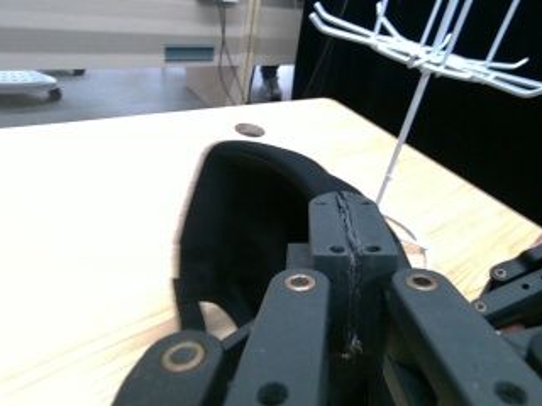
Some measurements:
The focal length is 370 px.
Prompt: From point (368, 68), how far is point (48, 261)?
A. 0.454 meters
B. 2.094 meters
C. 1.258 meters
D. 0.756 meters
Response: C. 1.258 meters

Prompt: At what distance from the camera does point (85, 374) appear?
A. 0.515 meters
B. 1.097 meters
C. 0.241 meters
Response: C. 0.241 meters

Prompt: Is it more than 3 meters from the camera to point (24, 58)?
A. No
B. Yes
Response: A. No

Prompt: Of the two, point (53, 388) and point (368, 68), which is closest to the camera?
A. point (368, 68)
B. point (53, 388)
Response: B. point (53, 388)

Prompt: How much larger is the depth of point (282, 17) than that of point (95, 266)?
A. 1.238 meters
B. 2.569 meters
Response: A. 1.238 meters

